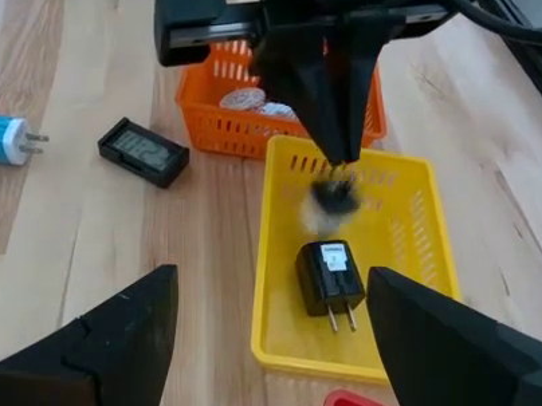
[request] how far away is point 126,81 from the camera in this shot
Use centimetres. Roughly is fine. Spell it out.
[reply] Thirty-nine centimetres.
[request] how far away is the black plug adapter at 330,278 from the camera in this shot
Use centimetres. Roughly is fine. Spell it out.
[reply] Twenty-seven centimetres.
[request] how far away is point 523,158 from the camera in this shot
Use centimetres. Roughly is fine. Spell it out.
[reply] Forty-two centimetres.
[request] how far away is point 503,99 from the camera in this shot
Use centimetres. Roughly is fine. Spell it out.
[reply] Forty-seven centimetres.
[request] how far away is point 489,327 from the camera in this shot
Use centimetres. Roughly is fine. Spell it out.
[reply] Eight centimetres.
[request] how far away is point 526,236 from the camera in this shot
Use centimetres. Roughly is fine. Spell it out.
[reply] Thirty-six centimetres.
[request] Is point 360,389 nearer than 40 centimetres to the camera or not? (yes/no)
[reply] Yes.
